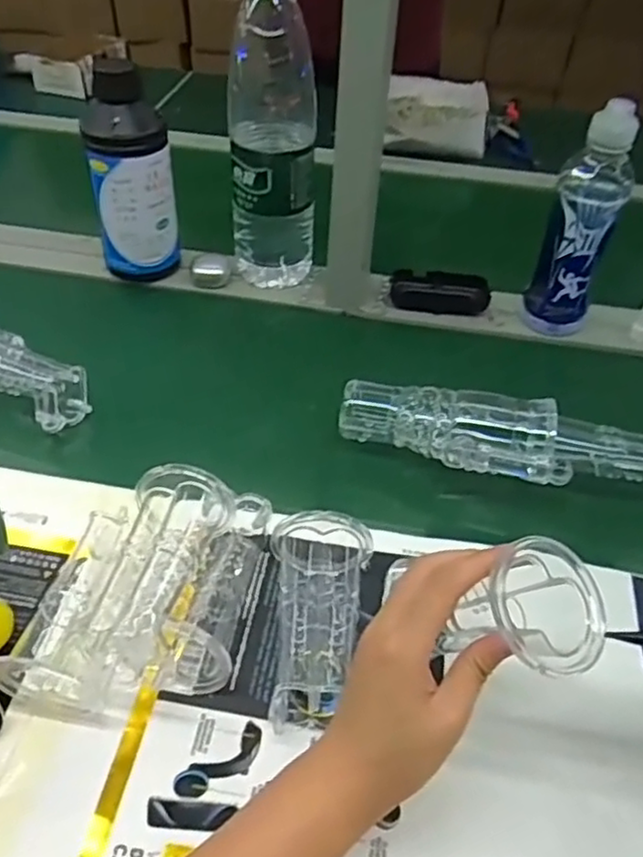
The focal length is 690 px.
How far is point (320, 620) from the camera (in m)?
0.445
